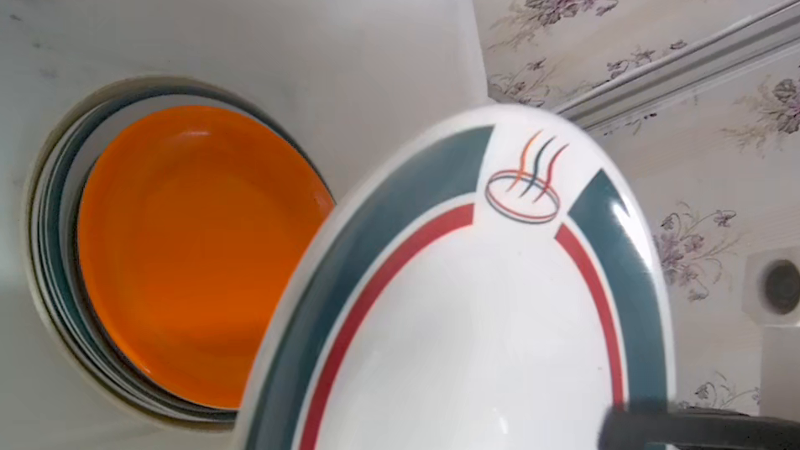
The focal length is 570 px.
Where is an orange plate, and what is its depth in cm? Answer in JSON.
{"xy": [204, 209], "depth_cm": 29.8}
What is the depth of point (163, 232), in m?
0.279
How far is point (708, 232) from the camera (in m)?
0.727
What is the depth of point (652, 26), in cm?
66.3
